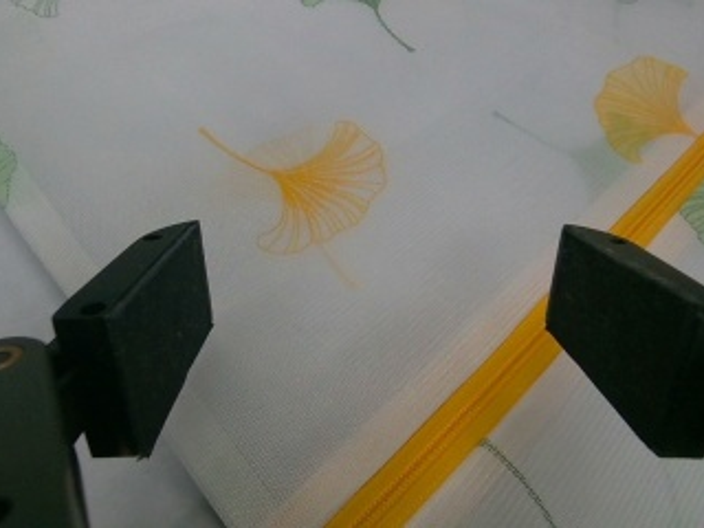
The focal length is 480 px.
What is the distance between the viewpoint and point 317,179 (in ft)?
0.488

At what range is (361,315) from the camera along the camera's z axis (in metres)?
0.128

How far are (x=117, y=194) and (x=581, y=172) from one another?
147 mm

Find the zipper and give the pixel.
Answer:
(540,335)

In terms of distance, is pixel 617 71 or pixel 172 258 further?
pixel 617 71

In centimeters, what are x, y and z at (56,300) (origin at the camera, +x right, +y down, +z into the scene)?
(-7.8, 1.0, 12.5)

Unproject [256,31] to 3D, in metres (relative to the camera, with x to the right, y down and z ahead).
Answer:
(-0.036, -0.087, 0.179)

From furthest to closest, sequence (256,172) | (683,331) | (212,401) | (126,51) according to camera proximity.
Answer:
(126,51), (256,172), (212,401), (683,331)

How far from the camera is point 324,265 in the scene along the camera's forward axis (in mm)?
135

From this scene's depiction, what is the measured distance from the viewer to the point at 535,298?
0.441ft

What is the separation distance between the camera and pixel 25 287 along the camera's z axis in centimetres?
12.6

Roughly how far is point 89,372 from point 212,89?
0.402 ft

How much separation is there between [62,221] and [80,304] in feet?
0.268

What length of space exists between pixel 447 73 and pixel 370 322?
0.102 metres

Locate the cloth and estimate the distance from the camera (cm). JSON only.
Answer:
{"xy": [355, 273], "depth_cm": 13.4}

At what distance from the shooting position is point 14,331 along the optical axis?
12.0 cm

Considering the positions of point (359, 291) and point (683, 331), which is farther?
point (359, 291)

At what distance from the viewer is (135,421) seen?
71 millimetres

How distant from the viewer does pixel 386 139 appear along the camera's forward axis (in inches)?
6.24
